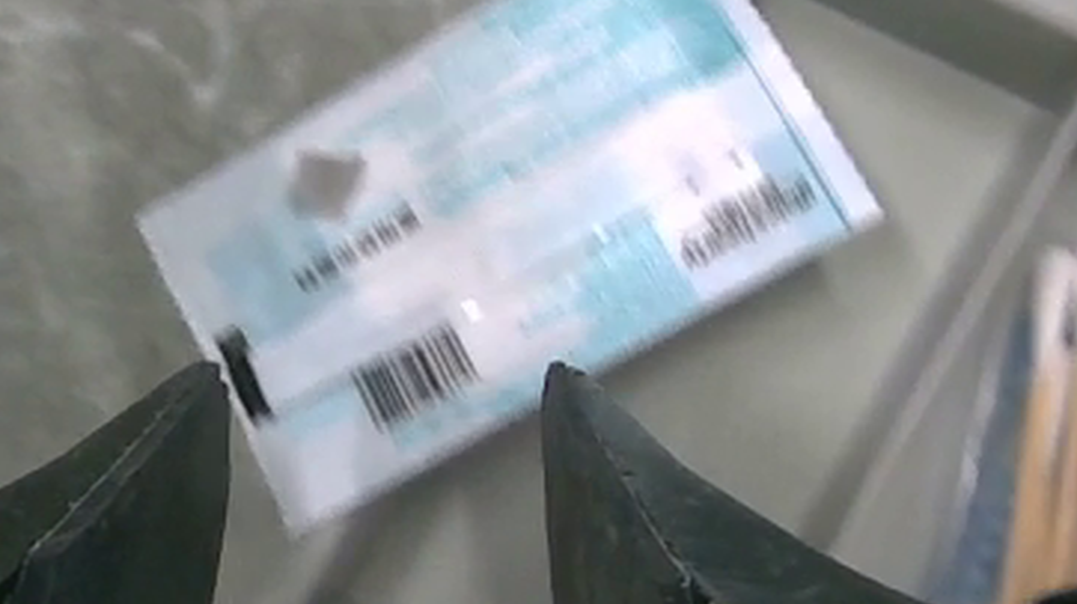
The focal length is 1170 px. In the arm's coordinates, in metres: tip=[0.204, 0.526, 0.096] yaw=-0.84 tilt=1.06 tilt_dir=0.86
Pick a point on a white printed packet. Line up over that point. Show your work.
White printed packet: pixel (602, 153)
Going straight down, the gripper lands at: (441, 404)
Error right in the image ~ 0.026 m
Error up in the image ~ 0.038 m
Image right, in the arm's axes = (cos(yaw), sin(yaw)) = (cos(-0.84), sin(-0.84)) = (0.667, -0.745)
Image up, in the arm's axes = (-sin(yaw), cos(yaw)) = (0.745, 0.667)
Move = error right * image right + error up * image up = 0.026 * (0.667, -0.745) + 0.038 * (0.745, 0.667) = (0.046, 0.006) m
New position = tip + move = (0.204, 0.526) + (0.046, 0.006) = (0.250, 0.532) m
Length of the move = sqrt(0.046**2 + 0.006**2) = 0.046 m
Already lined up (within 0.02 m)? 0.046 >= 0.02, so no
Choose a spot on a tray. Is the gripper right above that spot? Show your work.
Tray: pixel (1007, 99)
Going straight down, the gripper lands at: (441, 404)
Error right in the image ~ 0.094 m
Error up in the image ~ 0.054 m
Image right, in the arm's axes = (cos(yaw), sin(yaw)) = (cos(-0.84), sin(-0.84)) = (0.667, -0.745)
Image up, in the arm's axes = (-sin(yaw), cos(yaw)) = (0.745, 0.667)
Move = error right * image right + error up * image up = 0.094 * (0.667, -0.745) + 0.054 * (0.745, 0.667) = (0.103, -0.034) m
New position = tip + move = (0.204, 0.526) + (0.103, -0.034) = (0.307, 0.492) m
Length of the move = sqrt(0.103**2 + (-0.034)**2) = 0.108 m
Lined up (within 0.02 m)? 0.108 >= 0.02, so no
